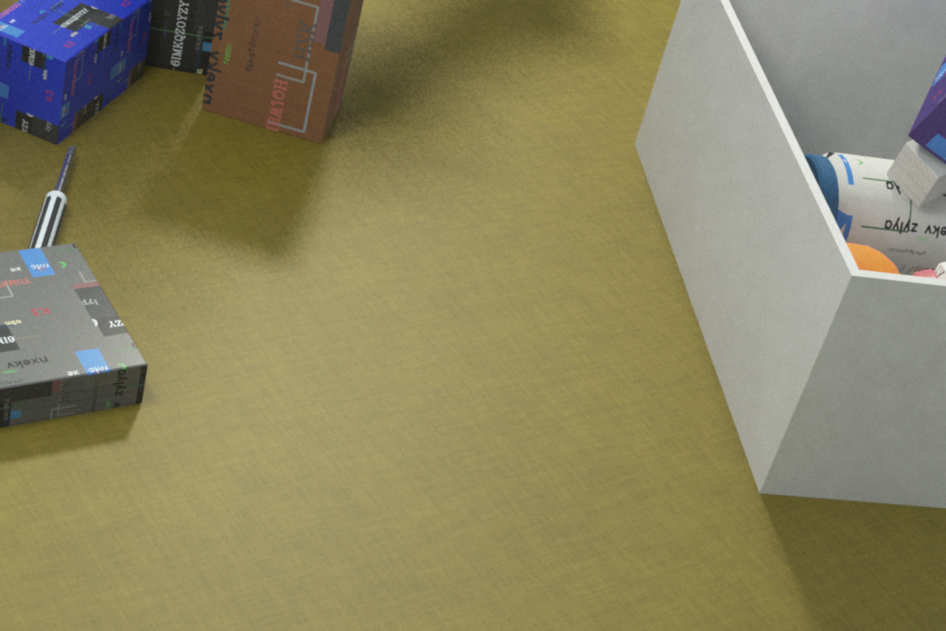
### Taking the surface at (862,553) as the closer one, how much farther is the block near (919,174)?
Around 0.181 meters, I think.

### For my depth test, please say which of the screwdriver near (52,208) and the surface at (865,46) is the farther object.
My answer is the surface at (865,46).

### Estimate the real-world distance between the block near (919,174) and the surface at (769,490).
About 0.292 meters.

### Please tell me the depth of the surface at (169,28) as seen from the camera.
1.390 meters from the camera.

